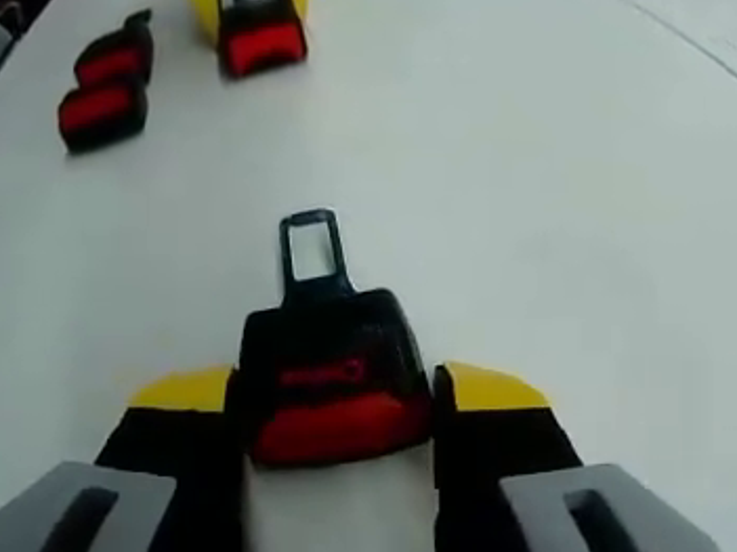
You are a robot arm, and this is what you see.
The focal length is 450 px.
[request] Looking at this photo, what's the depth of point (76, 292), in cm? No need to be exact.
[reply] Roughly 17 centimetres from the viewpoint.
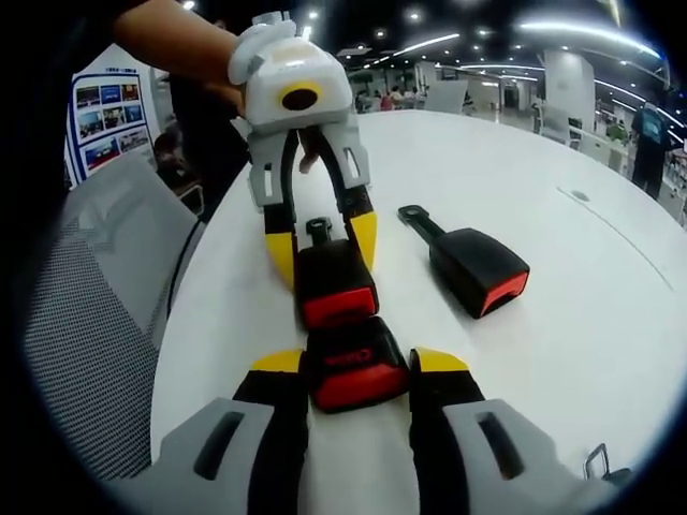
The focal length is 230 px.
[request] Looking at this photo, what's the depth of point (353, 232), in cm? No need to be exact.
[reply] Roughly 17 centimetres from the viewpoint.
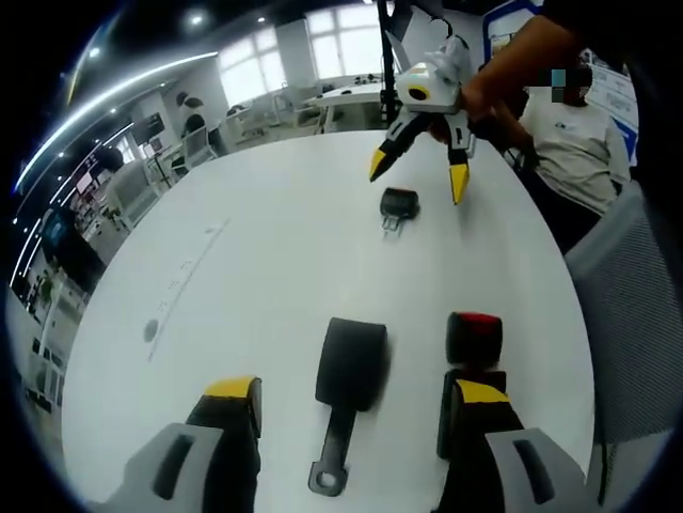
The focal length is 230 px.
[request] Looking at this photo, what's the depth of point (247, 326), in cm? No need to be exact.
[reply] Roughly 24 centimetres from the viewpoint.
